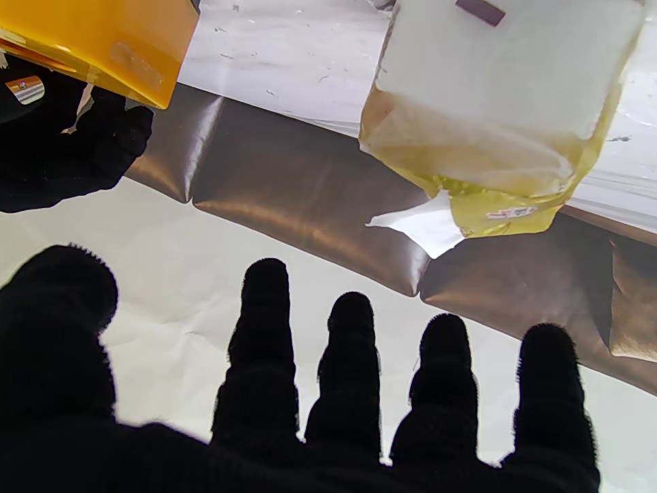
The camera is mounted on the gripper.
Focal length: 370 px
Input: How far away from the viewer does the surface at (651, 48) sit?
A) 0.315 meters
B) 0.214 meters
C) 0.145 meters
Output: C
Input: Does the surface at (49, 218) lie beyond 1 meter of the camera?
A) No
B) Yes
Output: A
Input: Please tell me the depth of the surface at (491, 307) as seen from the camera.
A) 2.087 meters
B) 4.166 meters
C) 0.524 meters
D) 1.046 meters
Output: C
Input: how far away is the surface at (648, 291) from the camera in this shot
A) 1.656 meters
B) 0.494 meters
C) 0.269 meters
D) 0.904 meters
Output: B
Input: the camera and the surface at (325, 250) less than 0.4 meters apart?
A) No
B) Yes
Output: A
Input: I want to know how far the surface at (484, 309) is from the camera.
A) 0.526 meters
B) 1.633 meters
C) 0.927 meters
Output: A
